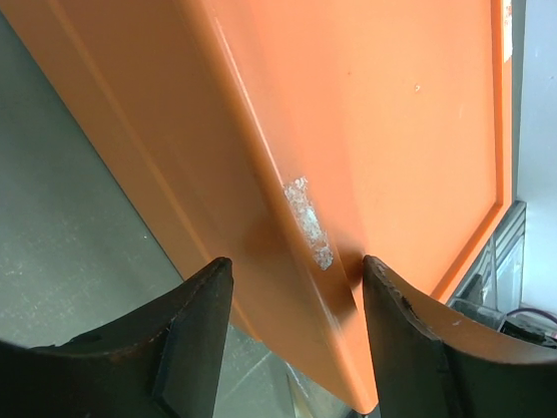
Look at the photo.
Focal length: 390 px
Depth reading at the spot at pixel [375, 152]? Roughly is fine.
Approximately 131 mm
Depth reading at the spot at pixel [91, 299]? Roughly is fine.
Approximately 224 mm
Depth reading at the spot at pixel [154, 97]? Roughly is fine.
Approximately 114 mm
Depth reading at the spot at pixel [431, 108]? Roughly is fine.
Approximately 153 mm
